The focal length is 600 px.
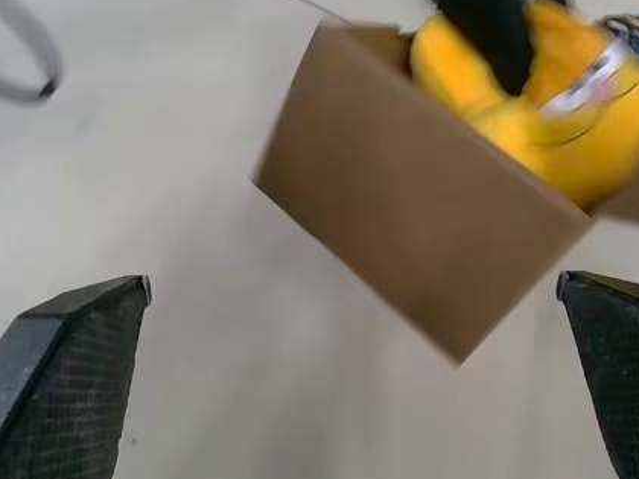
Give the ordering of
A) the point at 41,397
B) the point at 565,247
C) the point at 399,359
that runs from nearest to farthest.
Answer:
the point at 41,397
the point at 565,247
the point at 399,359

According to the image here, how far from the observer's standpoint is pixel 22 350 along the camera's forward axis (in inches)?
2.69

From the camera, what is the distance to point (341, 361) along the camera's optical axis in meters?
0.248

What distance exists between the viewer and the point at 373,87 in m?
0.193

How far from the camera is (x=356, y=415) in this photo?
22.8 cm

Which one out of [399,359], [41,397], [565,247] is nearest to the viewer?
[41,397]

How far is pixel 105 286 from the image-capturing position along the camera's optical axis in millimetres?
96

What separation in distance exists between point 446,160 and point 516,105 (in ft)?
0.116

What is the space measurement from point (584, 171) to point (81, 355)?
0.172 meters

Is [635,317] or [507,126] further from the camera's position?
[507,126]

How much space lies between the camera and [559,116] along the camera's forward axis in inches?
7.60

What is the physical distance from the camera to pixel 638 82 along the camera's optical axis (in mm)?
186

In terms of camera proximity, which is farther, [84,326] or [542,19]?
[542,19]

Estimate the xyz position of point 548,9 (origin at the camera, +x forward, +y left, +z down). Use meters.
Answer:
(0.193, -0.074, -0.074)

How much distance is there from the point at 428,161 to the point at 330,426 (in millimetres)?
105

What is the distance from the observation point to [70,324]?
74 mm

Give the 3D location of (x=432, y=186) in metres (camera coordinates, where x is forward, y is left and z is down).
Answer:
(0.193, -0.036, -0.017)

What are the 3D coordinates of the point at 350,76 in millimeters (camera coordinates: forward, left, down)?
(196, -10, -53)

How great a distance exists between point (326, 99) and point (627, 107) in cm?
9.6

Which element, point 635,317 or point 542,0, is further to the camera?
point 542,0

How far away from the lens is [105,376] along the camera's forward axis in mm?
82

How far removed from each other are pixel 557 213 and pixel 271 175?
107 mm
